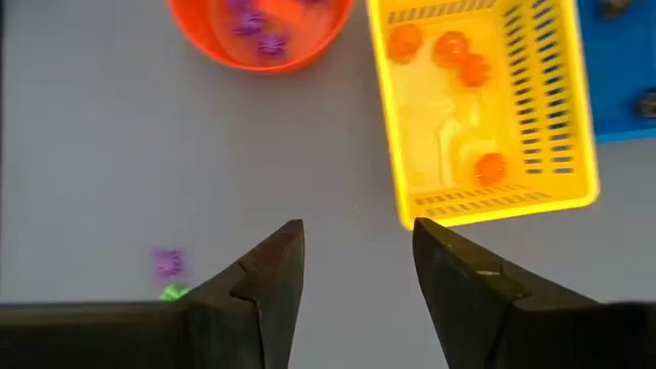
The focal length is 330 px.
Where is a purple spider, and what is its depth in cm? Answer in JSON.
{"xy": [272, 42], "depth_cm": 23.9}
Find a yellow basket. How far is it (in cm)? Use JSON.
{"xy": [520, 118], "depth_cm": 23.2}
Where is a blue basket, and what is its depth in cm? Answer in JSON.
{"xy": [618, 39], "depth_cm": 23.9}
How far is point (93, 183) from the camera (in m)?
0.250
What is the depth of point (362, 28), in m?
0.243
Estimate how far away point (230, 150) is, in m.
0.247
